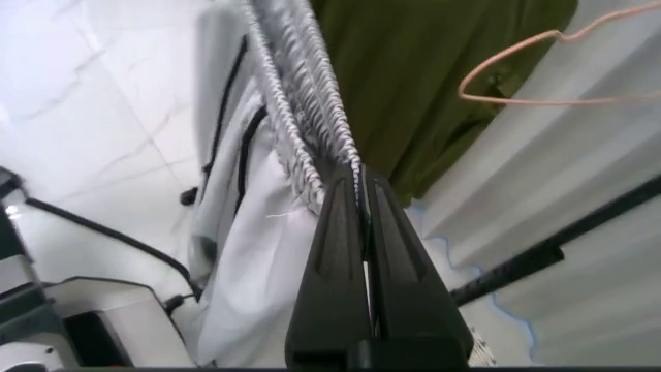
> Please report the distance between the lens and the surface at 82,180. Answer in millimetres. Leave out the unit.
1029
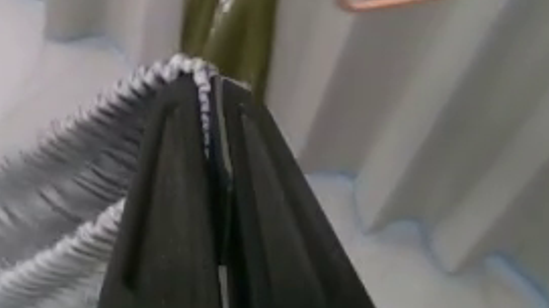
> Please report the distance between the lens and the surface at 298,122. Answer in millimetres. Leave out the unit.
1320
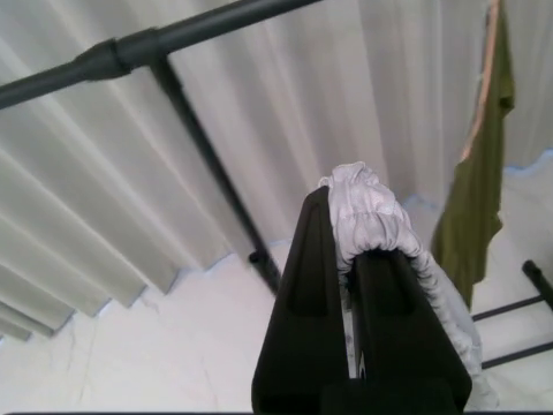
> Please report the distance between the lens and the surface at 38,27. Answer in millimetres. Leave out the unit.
850
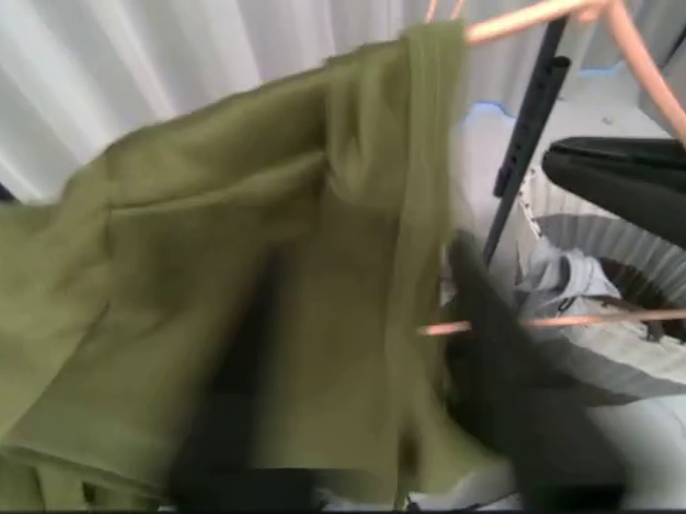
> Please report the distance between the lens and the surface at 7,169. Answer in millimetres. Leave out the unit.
1056
